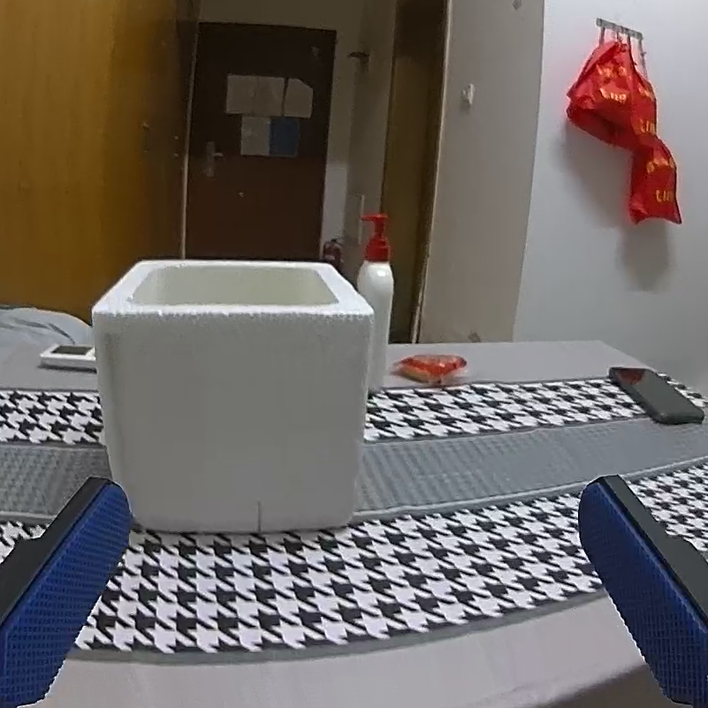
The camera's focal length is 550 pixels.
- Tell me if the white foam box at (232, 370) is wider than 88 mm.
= yes
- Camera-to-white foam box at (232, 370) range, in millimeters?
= 324
